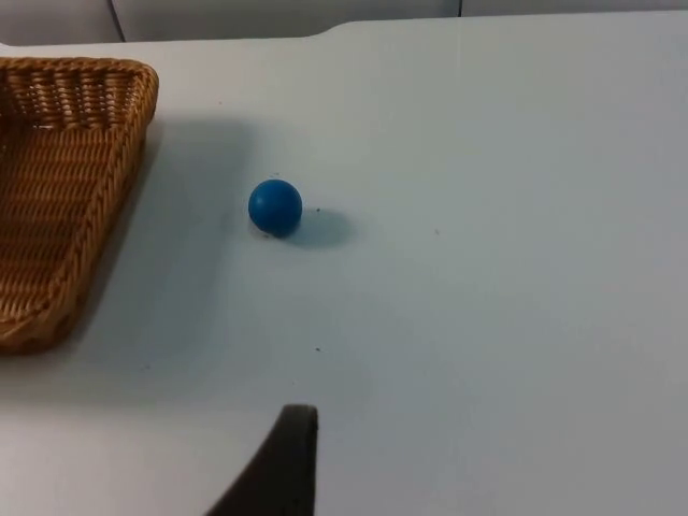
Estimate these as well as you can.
Tell me the distance from the viewpoint to the basket at x=65, y=183.
Options: 311 millimeters | 1011 millimeters | 1822 millimeters | 561 millimeters
Answer:
561 millimeters
Tell me how far into the scene the ball at x=276, y=208 sits, measured from the camera.
Options: 275 millimeters | 500 millimeters
Answer:
500 millimeters
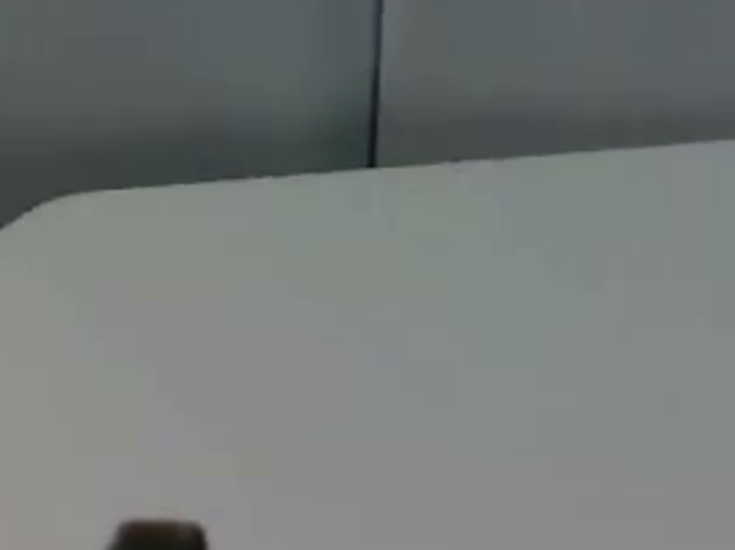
Tell me the distance from the viewpoint to the point at x=648, y=356.
Options: 613 millimeters | 399 millimeters
Answer:
613 millimeters
Tell me how far into the scene the point at x=39, y=482 sits, measured from the camera.
Options: 1169 millimeters | 127 millimeters | 266 millimeters | 558 millimeters
Answer:
558 millimeters
